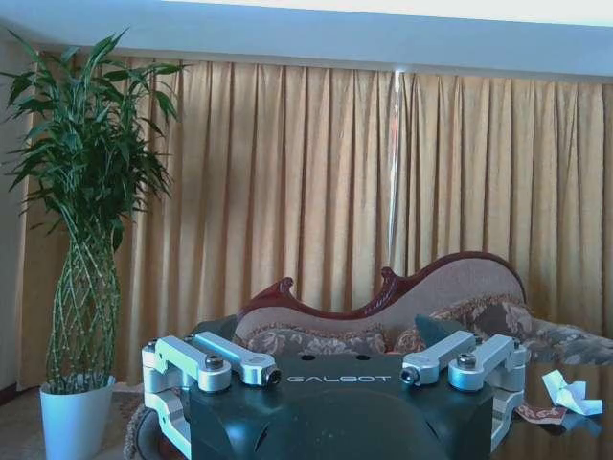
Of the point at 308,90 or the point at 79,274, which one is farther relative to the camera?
the point at 308,90

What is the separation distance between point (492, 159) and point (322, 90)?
1352mm

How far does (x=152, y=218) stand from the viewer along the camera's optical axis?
103.42 inches

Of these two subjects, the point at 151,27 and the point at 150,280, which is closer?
the point at 151,27

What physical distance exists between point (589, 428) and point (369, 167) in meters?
2.224

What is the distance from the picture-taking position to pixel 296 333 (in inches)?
72.89

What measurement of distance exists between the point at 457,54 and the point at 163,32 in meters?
1.760

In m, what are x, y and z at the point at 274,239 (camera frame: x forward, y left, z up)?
(2.661, 0.233, -0.028)

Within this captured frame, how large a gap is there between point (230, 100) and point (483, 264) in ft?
6.495

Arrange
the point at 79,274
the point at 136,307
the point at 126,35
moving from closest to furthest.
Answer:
the point at 79,274
the point at 126,35
the point at 136,307

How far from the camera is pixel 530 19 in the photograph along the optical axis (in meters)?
1.919

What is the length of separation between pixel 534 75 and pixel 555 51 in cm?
53.6

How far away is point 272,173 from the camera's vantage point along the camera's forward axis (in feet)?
8.772

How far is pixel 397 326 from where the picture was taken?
2.040 m

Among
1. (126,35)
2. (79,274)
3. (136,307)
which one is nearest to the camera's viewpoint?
(79,274)

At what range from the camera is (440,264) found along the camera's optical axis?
2.164 metres

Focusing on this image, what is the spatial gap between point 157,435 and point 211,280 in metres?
1.556

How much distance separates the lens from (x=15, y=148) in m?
2.435

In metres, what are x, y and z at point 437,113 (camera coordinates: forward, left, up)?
(2.764, -0.953, 0.893)

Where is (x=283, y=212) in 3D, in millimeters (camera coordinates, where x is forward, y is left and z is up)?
(2669, 173, 161)

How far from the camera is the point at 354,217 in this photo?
105.58 inches

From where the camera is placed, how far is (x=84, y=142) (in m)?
1.816
